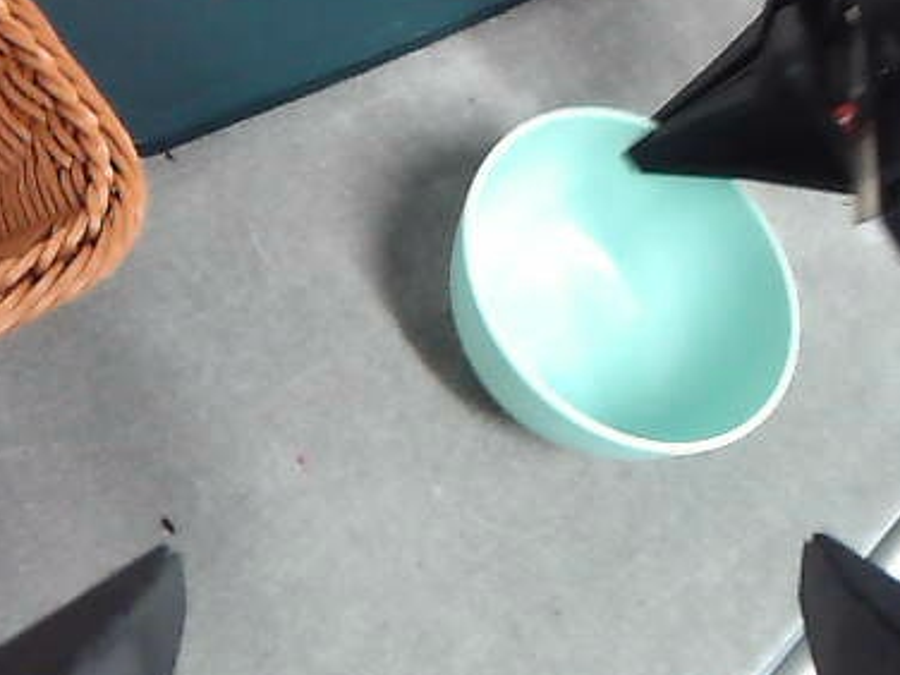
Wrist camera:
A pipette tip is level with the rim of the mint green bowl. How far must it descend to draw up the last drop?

2.2in

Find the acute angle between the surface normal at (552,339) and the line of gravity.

2°

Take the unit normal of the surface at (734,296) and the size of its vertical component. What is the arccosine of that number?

69°

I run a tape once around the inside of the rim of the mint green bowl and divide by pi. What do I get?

4.4in

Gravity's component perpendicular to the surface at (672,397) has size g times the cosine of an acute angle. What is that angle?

55°

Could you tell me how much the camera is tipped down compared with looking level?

59°

